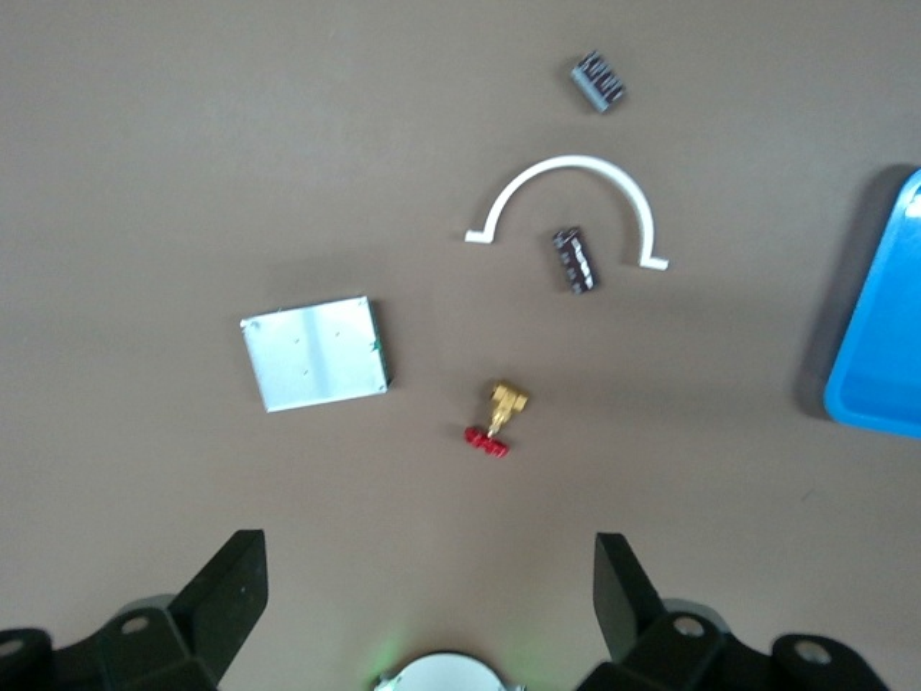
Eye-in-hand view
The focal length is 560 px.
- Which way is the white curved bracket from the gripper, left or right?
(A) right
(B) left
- A
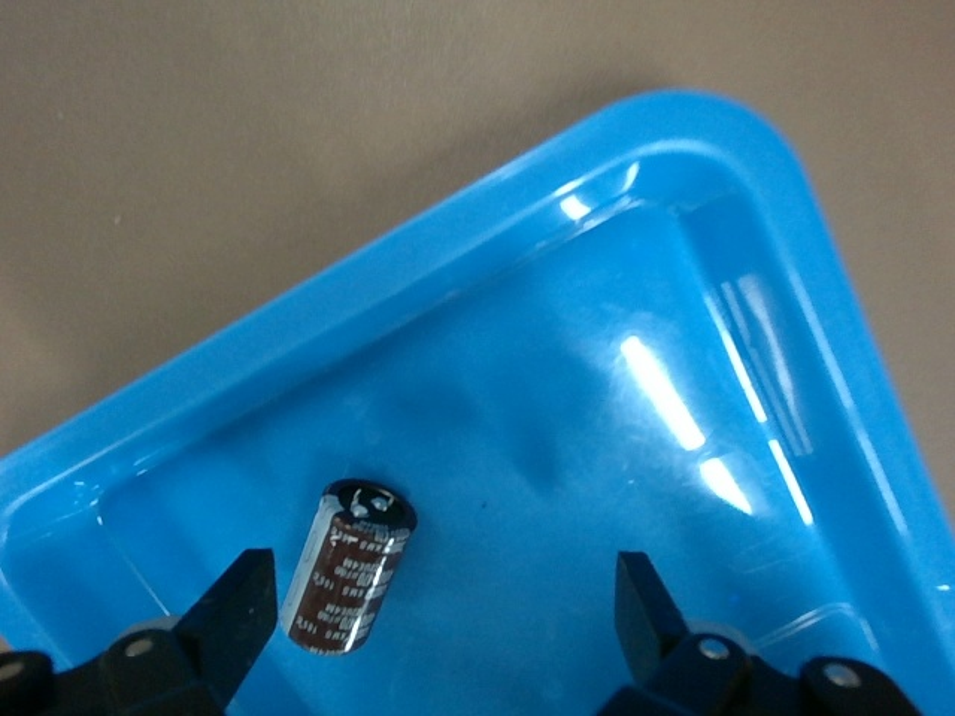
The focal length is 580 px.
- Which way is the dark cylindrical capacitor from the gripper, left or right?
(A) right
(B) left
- B
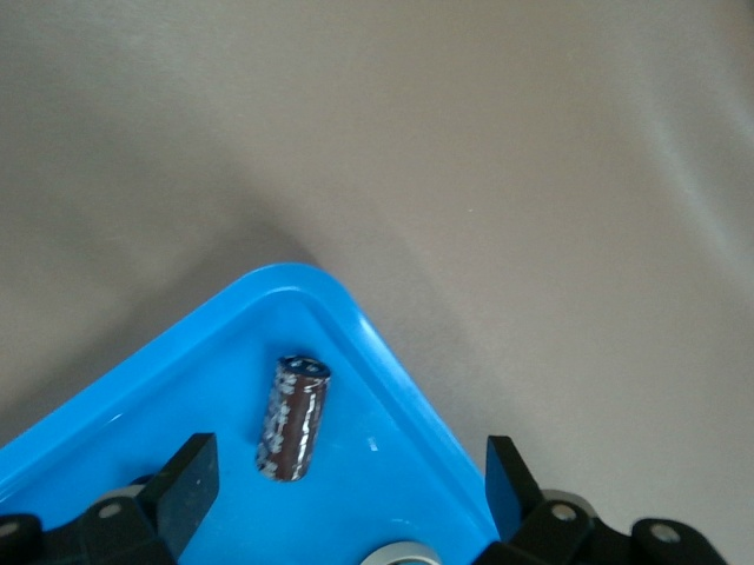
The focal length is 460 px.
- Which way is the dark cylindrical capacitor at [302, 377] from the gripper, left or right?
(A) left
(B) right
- A
